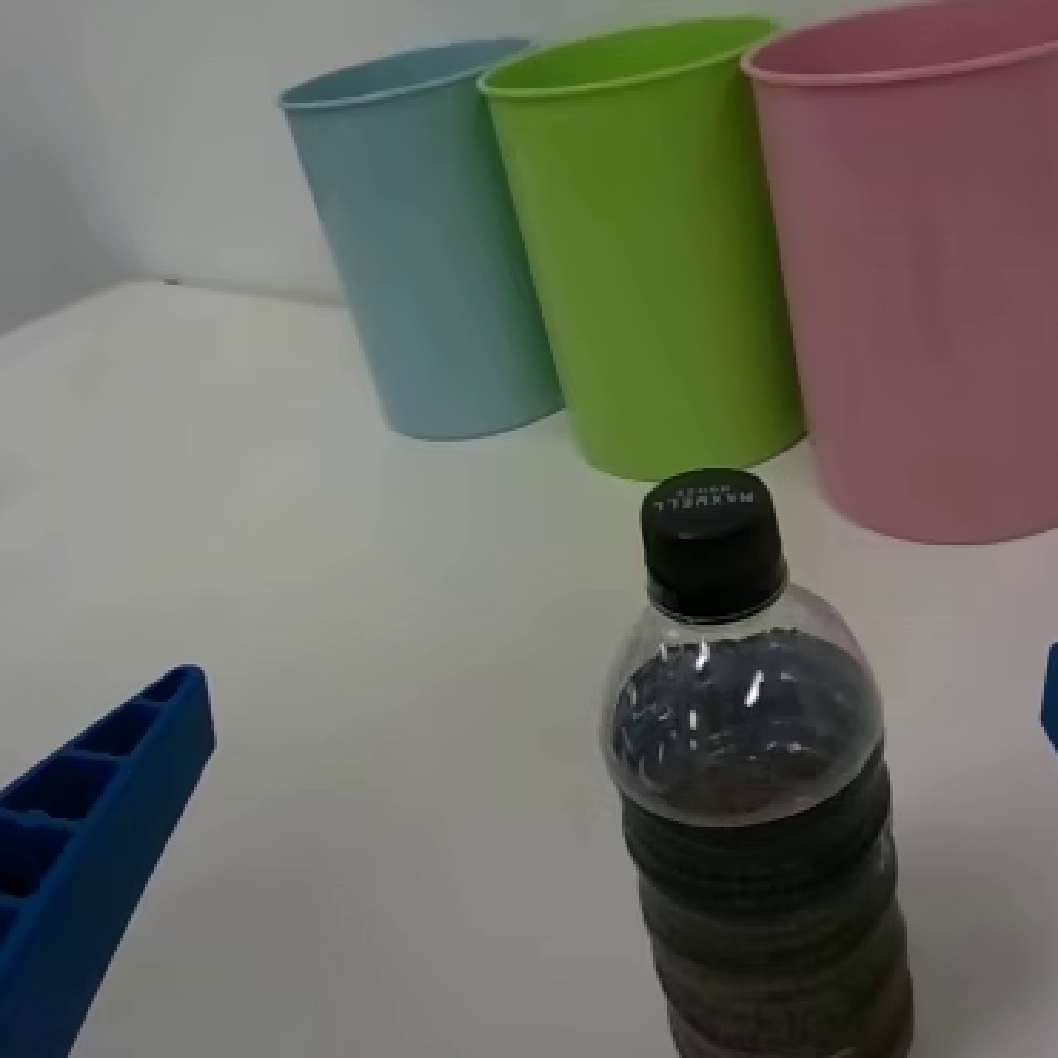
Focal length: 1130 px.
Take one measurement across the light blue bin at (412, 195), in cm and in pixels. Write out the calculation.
Real size ~ 26.3 cm
Opposite edges: (400, 55), (464, 438)
Size in the image = sqrt((464 - 400)**2 + (438 - 55)**2) = 388 px
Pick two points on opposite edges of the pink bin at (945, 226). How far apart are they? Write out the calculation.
Real size ~ 26.6 cm
Opposite edges: (933, 1), (933, 540)
Size in the image = 540 - 1 = 539 px
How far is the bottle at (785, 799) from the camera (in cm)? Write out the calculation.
Real size ~ 6.4 cm
Opposite edges: (621, 817), (888, 788)
Size in the image = sqrt((888 - 621)**2 + (817 - 788)**2) = 269 px
Depth = focal length * real size / size in the image = 1130 * 6.4 / 269 = 26.9 cm
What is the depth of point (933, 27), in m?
0.559
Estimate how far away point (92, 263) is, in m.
1.243
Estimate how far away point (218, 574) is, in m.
0.624
